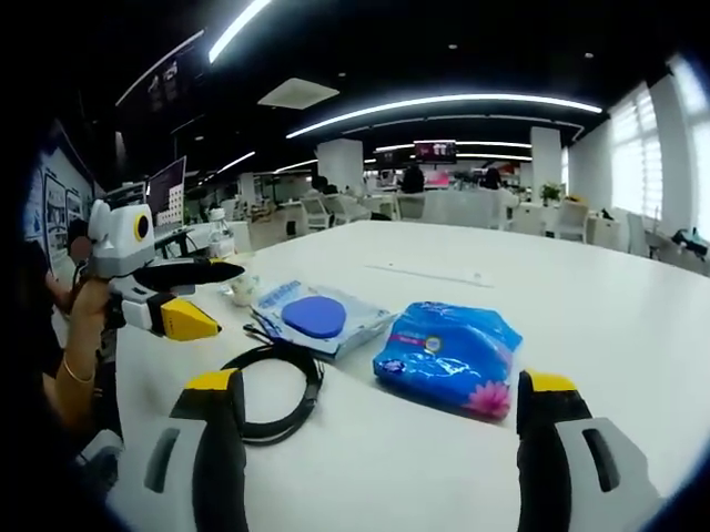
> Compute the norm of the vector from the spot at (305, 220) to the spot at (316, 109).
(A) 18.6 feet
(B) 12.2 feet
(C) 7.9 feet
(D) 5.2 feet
C
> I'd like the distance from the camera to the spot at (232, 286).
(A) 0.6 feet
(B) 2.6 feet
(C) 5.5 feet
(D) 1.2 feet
D
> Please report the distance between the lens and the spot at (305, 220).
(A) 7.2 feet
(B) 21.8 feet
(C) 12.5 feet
C
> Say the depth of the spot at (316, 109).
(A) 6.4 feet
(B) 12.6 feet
B
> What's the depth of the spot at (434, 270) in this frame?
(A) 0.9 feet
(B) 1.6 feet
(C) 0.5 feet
B
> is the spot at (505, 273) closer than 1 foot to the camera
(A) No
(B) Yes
A
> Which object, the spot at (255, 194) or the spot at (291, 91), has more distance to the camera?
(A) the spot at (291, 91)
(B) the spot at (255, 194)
B
